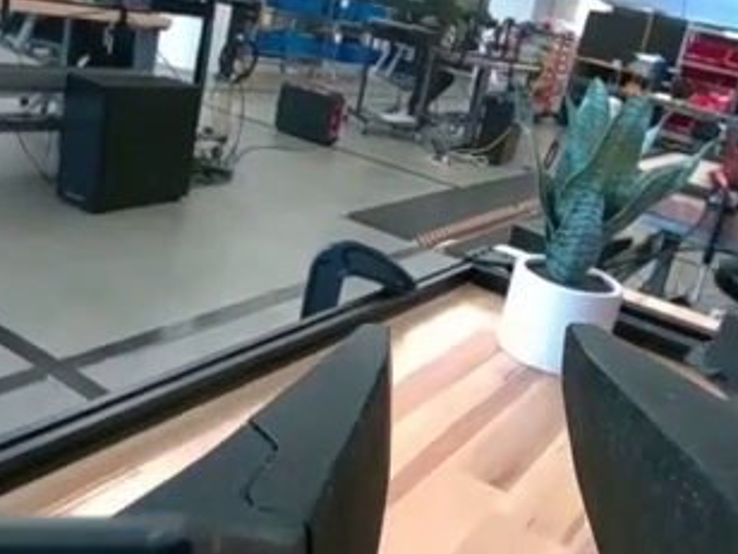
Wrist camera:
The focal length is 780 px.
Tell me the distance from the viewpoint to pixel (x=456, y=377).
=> 613 mm
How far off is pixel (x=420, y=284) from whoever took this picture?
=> 755 mm
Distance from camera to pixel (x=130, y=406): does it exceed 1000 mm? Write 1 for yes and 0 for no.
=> 0
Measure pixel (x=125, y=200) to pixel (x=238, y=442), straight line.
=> 3914 mm
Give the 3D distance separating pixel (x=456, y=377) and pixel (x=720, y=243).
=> 1305 mm
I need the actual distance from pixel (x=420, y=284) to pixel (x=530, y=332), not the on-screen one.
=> 135 mm
